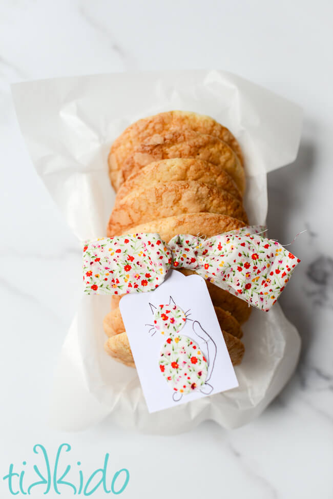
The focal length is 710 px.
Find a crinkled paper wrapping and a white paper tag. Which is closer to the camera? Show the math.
Crinkled paper wrapping: at (86, 208), depth ≈ 46.1 cm
White paper tag: at (177, 342), depth ≈ 38.3 cm
Depths: 38.3 < 46.1
Closer to the camera: white paper tag
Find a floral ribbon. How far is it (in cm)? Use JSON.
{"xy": [200, 255], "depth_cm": 39.2}
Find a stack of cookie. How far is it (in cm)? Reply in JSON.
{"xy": [177, 201], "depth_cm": 40.5}
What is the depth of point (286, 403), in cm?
47.9
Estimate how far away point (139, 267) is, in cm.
38.5
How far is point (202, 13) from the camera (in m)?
0.49
